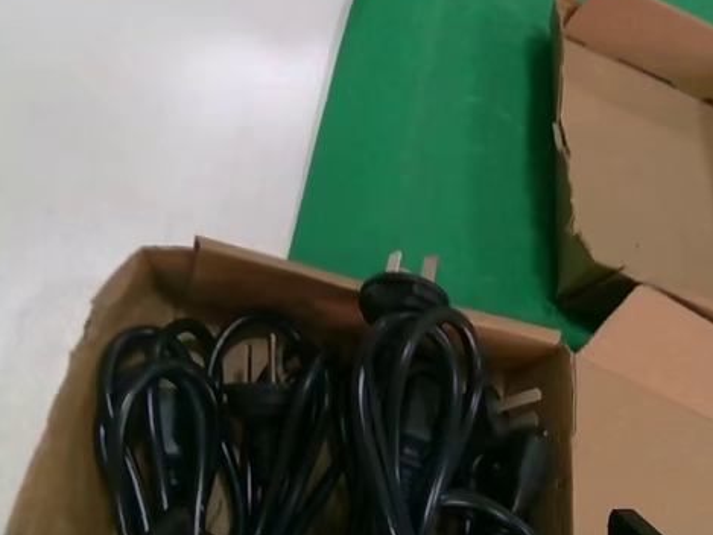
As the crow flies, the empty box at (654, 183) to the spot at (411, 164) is 0.198 m.
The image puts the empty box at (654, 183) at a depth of 0.439 m.
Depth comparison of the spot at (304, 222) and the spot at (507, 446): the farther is the spot at (304, 222).
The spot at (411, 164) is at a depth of 0.370 m.
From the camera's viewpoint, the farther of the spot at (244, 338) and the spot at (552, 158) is the spot at (552, 158).
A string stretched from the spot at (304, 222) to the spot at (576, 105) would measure 0.245 m.
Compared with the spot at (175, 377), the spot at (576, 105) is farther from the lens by 0.205 m.
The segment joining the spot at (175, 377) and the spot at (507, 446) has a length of 0.146 m.
